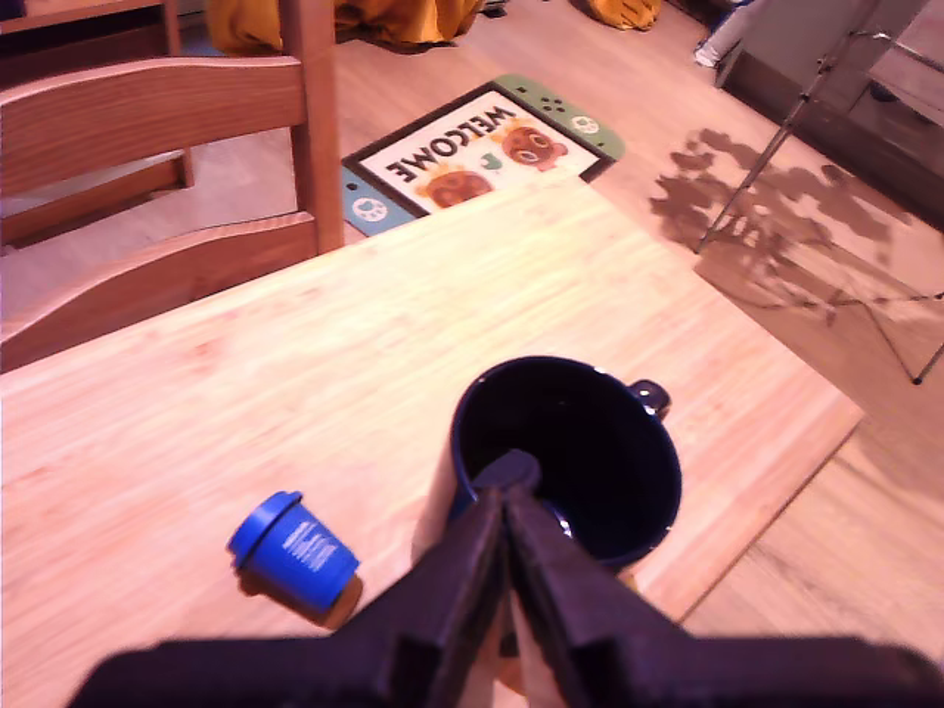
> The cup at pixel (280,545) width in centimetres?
2.8 centimetres
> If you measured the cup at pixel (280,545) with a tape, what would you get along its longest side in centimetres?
4.5 centimetres
